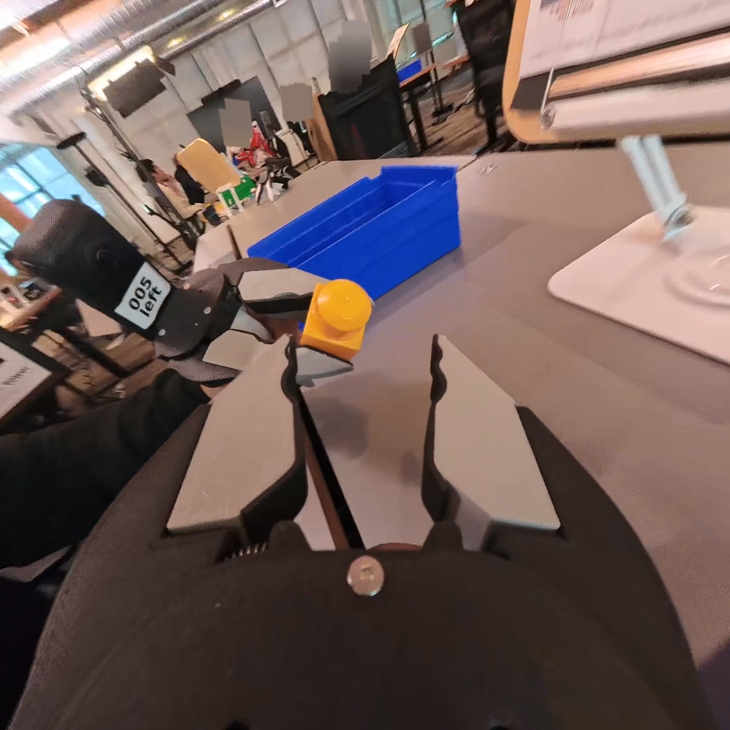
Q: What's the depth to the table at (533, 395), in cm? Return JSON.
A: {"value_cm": 24.0}
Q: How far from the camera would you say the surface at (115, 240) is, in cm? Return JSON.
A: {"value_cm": 18.2}
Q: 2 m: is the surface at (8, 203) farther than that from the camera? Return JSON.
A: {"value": true}
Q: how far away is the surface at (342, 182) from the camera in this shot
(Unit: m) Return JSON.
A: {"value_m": 1.077}
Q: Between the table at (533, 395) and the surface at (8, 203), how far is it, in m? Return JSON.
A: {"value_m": 5.368}
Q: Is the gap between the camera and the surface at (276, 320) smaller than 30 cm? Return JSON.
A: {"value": true}
